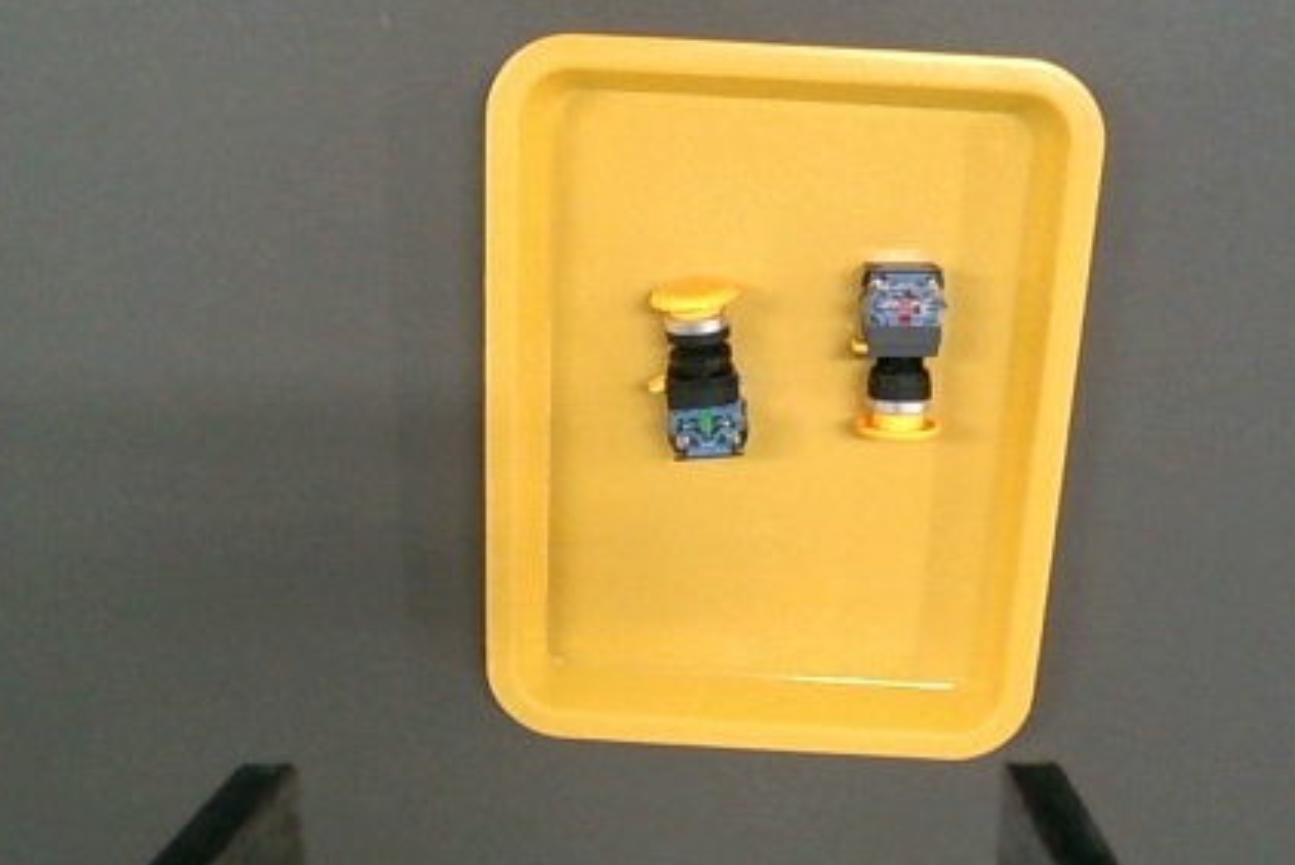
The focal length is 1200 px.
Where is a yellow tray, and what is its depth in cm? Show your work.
Pixel: (832, 589)
Edges: (761, 748), (799, 47)
Apparent span = √((799 - 761)² + (748 - 47)²) = 702 px
Physical span ≈ 33.3 cm
Depth = focal length · physical span / apparent span = 1200 · 33.3 / 702 = 56.9 cm
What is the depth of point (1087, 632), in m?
0.591
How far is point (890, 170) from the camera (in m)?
0.535
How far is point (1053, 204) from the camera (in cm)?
51.8
